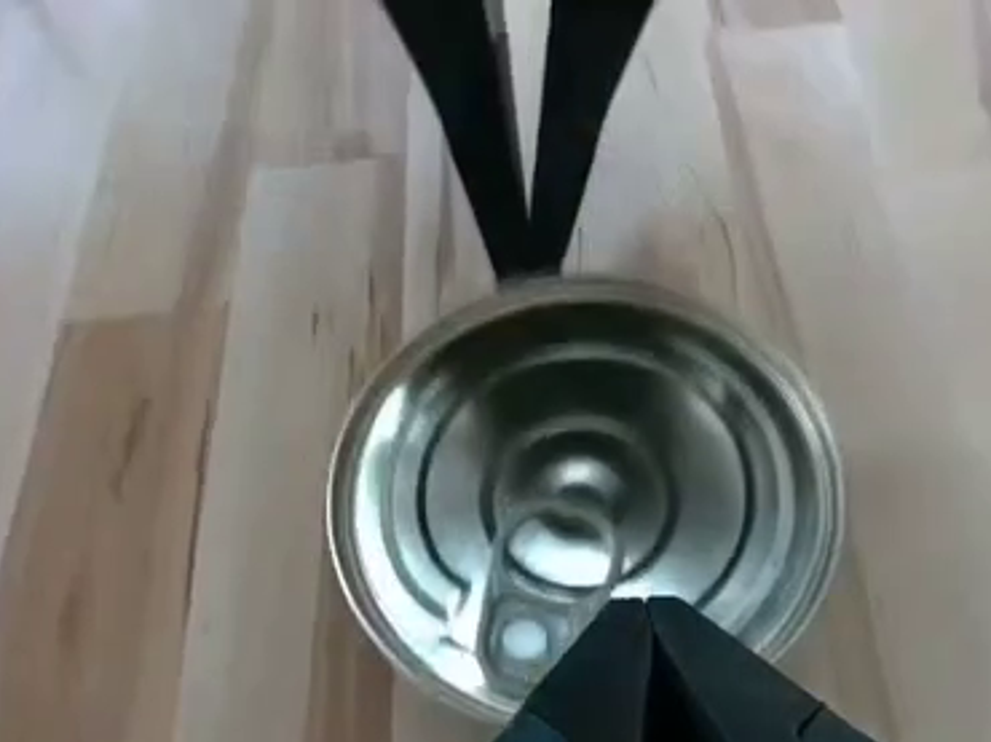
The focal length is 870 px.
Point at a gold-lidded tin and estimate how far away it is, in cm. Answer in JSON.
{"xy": [582, 429], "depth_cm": 14.8}
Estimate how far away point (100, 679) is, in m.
0.179
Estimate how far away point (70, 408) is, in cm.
21.0
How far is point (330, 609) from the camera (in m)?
0.184
